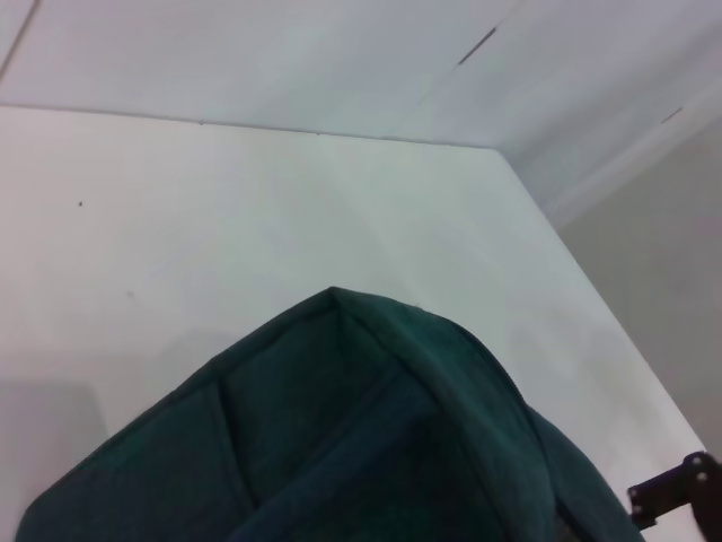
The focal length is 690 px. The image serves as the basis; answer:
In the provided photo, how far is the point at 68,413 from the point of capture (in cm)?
31.2

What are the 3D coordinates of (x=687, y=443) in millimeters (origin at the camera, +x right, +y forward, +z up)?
(373, 776, -189)

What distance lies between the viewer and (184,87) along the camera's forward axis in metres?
0.448

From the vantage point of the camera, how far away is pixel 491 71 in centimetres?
66.9

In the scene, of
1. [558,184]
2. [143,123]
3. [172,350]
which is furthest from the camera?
[558,184]

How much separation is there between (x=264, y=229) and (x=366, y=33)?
0.529 feet

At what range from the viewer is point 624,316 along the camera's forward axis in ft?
5.488

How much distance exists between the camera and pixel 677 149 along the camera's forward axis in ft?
5.068

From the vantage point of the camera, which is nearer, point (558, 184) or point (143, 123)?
point (143, 123)

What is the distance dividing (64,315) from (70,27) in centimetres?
14.8

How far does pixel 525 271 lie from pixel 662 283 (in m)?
1.018

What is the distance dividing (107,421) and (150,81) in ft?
0.702

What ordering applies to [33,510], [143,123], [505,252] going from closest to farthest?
[33,510], [143,123], [505,252]

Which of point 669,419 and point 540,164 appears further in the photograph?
point 540,164

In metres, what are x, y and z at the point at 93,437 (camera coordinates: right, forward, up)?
(-0.118, 0.314, -0.074)

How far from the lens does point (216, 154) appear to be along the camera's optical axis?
0.488 m

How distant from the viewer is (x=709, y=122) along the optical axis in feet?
4.837

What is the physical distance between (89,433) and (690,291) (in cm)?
155.0

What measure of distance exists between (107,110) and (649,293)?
4.852 feet

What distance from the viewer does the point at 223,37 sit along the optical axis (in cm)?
42.4

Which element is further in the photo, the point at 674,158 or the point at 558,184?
the point at 674,158

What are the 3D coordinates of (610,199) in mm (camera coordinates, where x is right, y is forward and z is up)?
(604, 1630, 177)

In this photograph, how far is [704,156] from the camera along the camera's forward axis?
1.521m
